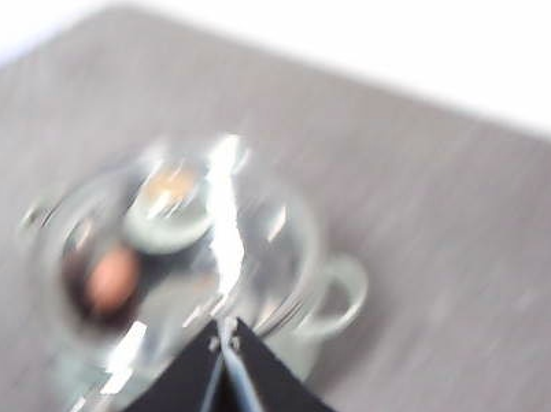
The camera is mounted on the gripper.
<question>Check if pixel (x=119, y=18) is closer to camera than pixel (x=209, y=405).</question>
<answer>no</answer>
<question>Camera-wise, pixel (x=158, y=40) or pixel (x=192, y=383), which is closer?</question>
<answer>pixel (x=192, y=383)</answer>
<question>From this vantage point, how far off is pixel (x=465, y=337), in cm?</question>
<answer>59.4 centimeters</answer>
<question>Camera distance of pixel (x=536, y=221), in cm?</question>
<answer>69.9 centimeters</answer>
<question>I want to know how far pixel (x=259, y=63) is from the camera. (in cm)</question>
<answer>92.5 centimeters</answer>
